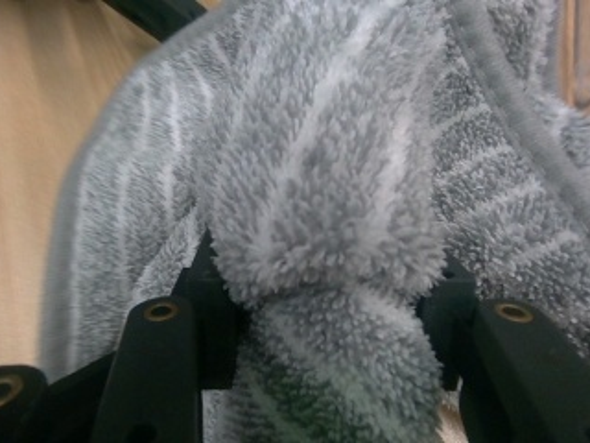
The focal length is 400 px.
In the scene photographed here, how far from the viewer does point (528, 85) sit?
12.3 centimetres

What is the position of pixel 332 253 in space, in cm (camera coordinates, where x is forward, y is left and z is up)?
(7.6, -0.7, -0.6)

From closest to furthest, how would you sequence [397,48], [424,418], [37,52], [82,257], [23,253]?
1. [424,418]
2. [397,48]
3. [82,257]
4. [23,253]
5. [37,52]

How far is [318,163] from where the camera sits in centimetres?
8.1

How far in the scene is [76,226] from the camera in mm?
116

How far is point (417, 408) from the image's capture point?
7.1cm

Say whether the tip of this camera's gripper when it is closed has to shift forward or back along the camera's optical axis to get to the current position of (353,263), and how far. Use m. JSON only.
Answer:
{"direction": "back", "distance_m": 0.037}

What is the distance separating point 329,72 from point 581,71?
0.121 meters

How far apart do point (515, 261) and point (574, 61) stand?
0.337 ft

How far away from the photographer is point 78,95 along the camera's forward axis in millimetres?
167

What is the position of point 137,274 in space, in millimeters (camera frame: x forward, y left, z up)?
(115, 46, -15)

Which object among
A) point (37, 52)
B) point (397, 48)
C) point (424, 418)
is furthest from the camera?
point (37, 52)

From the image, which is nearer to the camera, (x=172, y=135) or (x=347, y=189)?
(x=347, y=189)

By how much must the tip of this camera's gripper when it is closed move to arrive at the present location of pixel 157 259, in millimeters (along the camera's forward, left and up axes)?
(4, 44, -3)

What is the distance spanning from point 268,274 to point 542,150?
8.1cm

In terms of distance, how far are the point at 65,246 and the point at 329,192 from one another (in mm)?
84

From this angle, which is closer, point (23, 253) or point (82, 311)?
point (82, 311)

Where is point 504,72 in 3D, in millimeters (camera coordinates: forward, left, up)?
(116, -59, 42)

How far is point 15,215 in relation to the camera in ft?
0.492

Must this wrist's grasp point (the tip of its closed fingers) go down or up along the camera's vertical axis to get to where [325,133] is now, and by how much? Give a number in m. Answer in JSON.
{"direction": "up", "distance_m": 0.027}

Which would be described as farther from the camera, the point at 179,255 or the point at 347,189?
the point at 179,255

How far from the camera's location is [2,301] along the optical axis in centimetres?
13.8

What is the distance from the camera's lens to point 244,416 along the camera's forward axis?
3.01 inches

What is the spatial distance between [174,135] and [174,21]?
0.154ft

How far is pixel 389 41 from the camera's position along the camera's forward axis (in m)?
0.092

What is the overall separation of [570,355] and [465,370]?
1.8cm

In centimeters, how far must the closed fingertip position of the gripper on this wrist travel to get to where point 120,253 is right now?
5.5
